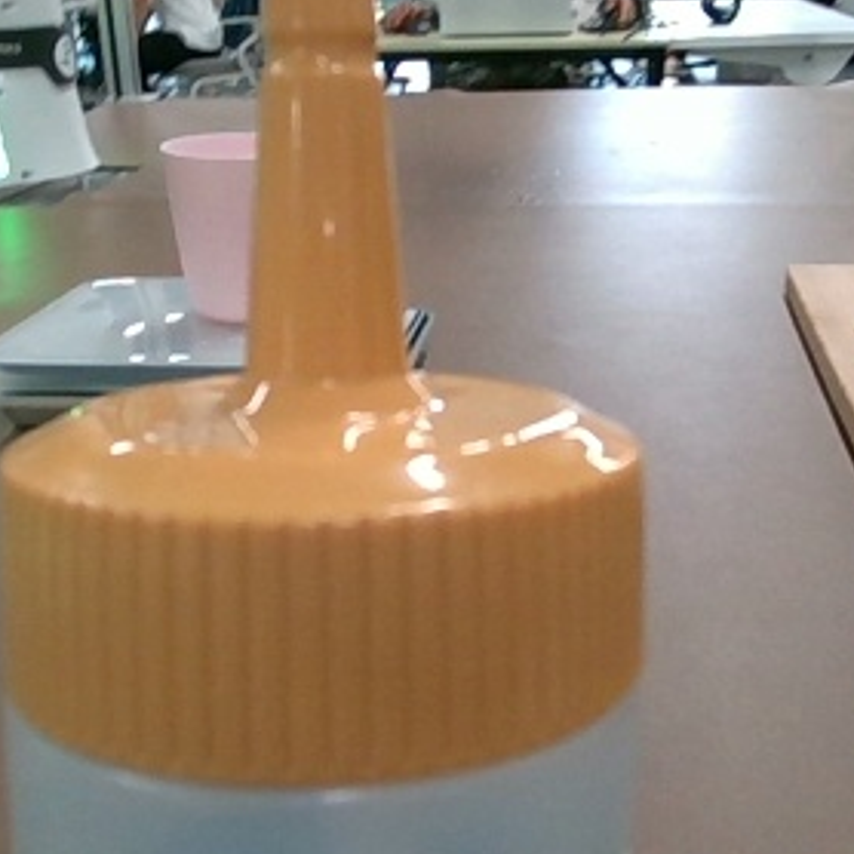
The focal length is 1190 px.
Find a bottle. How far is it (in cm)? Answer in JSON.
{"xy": [321, 643], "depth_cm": 7.9}
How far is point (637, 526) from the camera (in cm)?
9.7
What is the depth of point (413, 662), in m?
0.080
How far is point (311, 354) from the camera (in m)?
0.094
